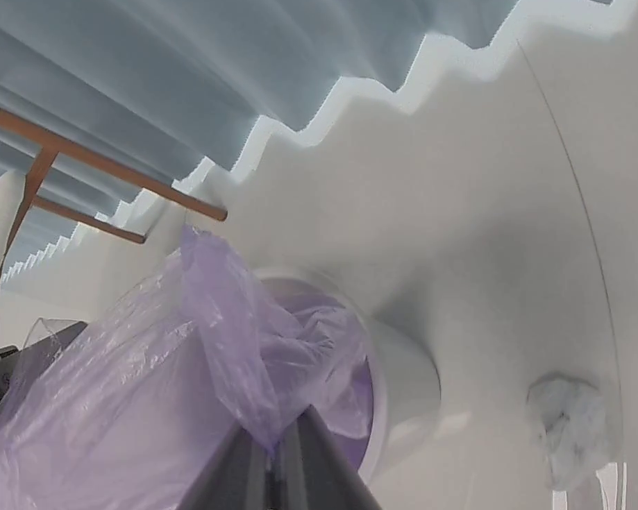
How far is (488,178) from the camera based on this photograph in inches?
17.65

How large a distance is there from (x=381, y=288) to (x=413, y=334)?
0.273ft

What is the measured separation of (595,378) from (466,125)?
36.3 cm

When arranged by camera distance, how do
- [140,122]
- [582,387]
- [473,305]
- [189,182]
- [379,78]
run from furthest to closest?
[189,182] > [140,122] > [379,78] > [473,305] > [582,387]

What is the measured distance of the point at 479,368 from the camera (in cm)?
38.7

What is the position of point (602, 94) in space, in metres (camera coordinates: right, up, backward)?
(0.370, 0.195, -0.373)

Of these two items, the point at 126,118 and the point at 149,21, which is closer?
the point at 149,21

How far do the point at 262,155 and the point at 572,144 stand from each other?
57.0cm

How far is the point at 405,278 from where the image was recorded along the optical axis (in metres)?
0.477

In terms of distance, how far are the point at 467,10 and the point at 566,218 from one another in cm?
33.3

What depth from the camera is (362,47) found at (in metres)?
0.492

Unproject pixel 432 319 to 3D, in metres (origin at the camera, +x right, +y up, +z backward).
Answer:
(0.139, -0.080, -0.436)

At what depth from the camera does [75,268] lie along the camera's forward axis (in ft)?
3.805

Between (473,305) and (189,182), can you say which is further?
(189,182)

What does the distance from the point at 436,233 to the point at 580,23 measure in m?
0.386

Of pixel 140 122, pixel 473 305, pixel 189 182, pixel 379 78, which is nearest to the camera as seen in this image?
pixel 473 305

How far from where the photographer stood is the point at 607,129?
1.192ft

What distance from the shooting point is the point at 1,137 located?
2.092 feet

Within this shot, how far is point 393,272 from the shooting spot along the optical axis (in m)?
0.493

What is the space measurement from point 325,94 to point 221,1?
0.265 metres

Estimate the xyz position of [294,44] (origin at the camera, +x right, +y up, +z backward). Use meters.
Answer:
(-0.035, 0.354, -0.548)

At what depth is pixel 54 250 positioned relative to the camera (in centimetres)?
137.4

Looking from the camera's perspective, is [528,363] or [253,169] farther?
[253,169]
